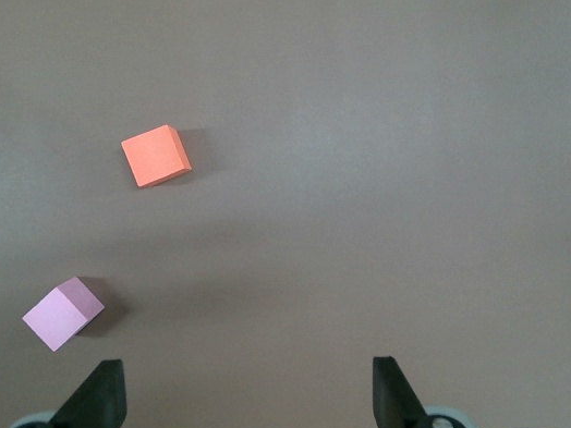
lateral offset of the orange block @ <156, 156> from the gripper fingers? Tell me briefly.
Maybe 13.7 cm left.
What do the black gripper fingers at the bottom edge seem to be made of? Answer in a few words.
Probably plastic or rubber
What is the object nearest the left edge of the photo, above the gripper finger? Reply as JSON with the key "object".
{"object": "light purple block"}
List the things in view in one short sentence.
An orange block and a light purple block sit on a plain grey surface, with two black gripper fingers at the bottom edge.
